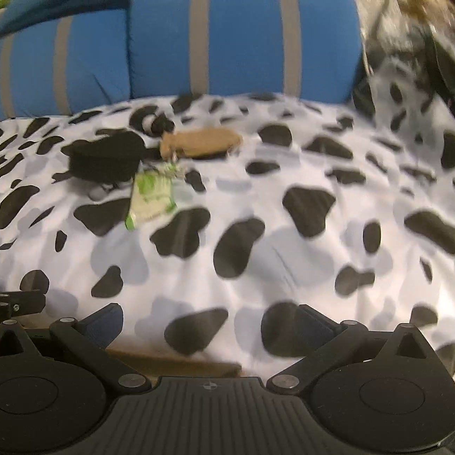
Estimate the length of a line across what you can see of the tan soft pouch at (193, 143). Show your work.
True size: about 13.2 cm
Edges: (159, 149), (241, 135)
Apparent size = sqrt((241 - 159)^2 + (149 - 135)^2) = 83 px
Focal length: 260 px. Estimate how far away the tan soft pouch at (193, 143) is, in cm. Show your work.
Depth = focal length * true size / apparent size = 260 * 13.2 / 83 = 41.3 cm
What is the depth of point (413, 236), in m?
0.26
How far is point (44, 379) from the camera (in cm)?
5.0
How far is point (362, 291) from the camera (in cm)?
23.8
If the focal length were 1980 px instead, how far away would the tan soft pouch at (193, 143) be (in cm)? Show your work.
Depth = focal length * true size / apparent size = 1980 * 13.2 / 83 = 314.9 cm
